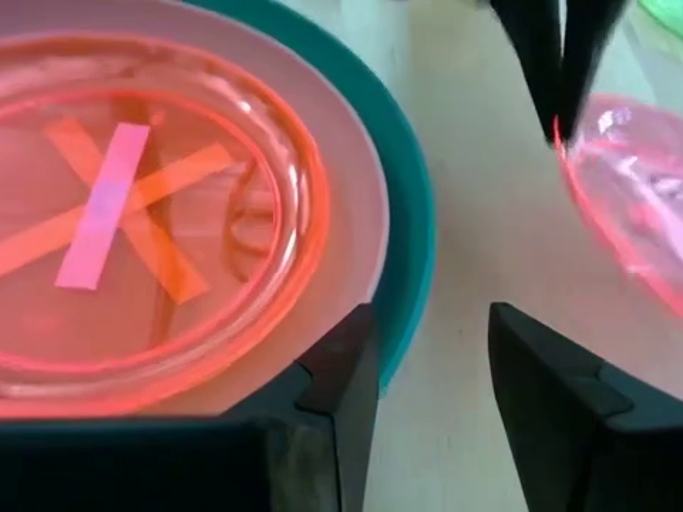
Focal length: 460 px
Input: Which is the more faraway one, the surface at (491, 145) or the pale pink plate at (357, 169)?
Output: The surface at (491, 145) is more distant.
Input: Which of the surface at (281, 263) and the surface at (221, 23) is the camera farther from?
Output: The surface at (221, 23), it's more distant.
Input: Measure how far the surface at (281, 86) and the pale pink plate at (357, 169) are from each other.
Output: Around 5.0 cm, point to point.
Input: Find the real distance, not the image one, between the translucent orange plate at (118, 214) and the surface at (212, 56).
Output: It's about 7.2 cm.
Input: What is the true 3D distance from the surface at (281, 263) to the surface at (221, 23)?
Output: Somewhere around 10.6 cm.
